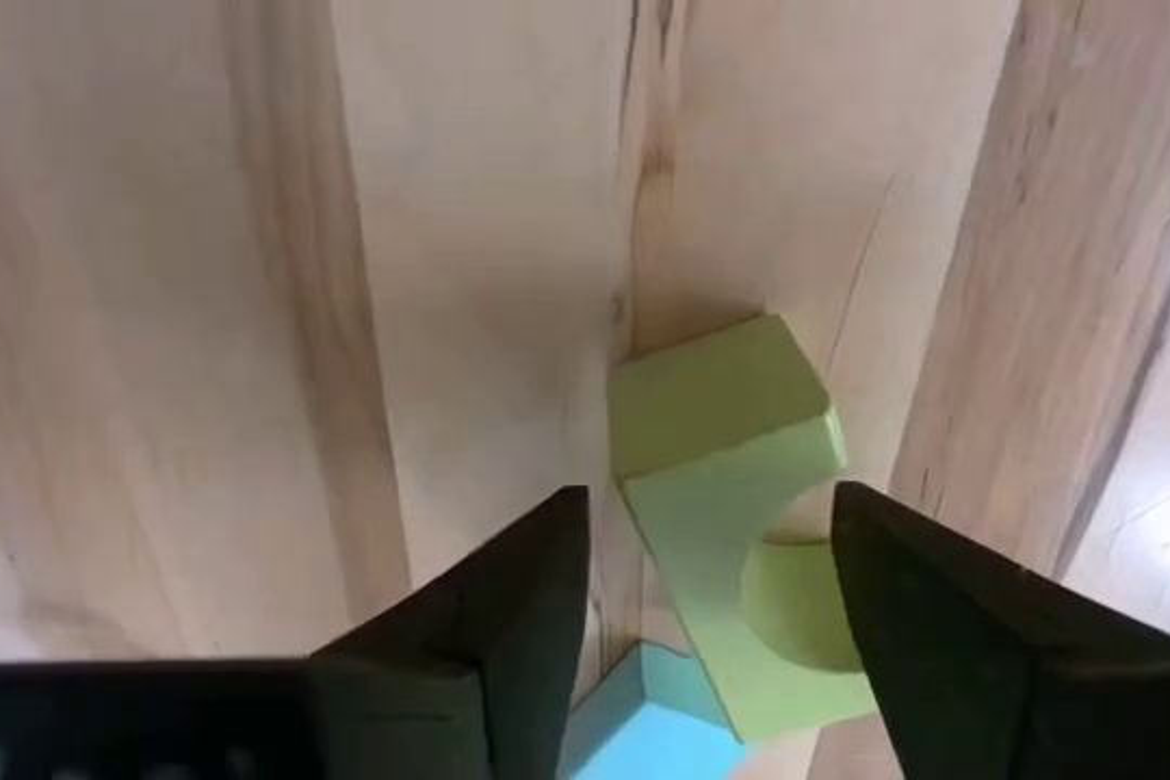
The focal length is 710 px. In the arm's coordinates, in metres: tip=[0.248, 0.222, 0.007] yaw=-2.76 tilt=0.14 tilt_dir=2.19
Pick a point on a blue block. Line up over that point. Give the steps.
Blue block: pixel (653, 716)
Where the gripper would land: (724, 510)
Error right in the picture ≈ -0.011 m
Error up in the picture ≈ -0.054 m
Picture right, in the arm's axes = (cos(yaw), sin(yaw)) = (cos(-2.76), sin(-2.76)) = (-0.928, -0.372)
Picture up, in the arm's axes = (-sin(yaw), cos(yaw)) = (0.372, -0.928)
Move = error right × picture right + error up × picture up = -0.011 × (-0.928, -0.372) + (-0.054) × (0.372, -0.928) = (-0.010, 0.054) m
Target = tip + move = (0.248, 0.222) + (-0.010, 0.054) = (0.238, 0.276) m
Length of the move = √((-0.010)² + 0.054²) = 0.055 m
Lined up to begin with (within 0.02 m)? 0.055 ≥ 0.02, so no
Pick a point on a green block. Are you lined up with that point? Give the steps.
Green block: pixel (729, 521)
Where the gripper would land: (724, 510)
Error right in the picture ≈ -0.001 m
Error up in the picture ≈ 0.008 m
Picture right, in the arm's axes = (cos(yaw), sin(yaw)) = (cos(-2.76), sin(-2.76)) = (-0.928, -0.372)
Picture up, in the arm's axes = (-sin(yaw), cos(yaw)) = (0.372, -0.928)
Move = error right × picture right + error up × picture up = -0.001 × (-0.928, -0.372) + 0.008 × (0.372, -0.928) = (0.004, -0.007) m
Target = tip + move = (0.248, 0.222) + (0.004, -0.007) = (0.252, 0.215) m
Length of the move = √(0.004² + (-0.007)²) = 0.008 m
Lined up (within 0.02 m)? 0.008 < 0.02, so yes
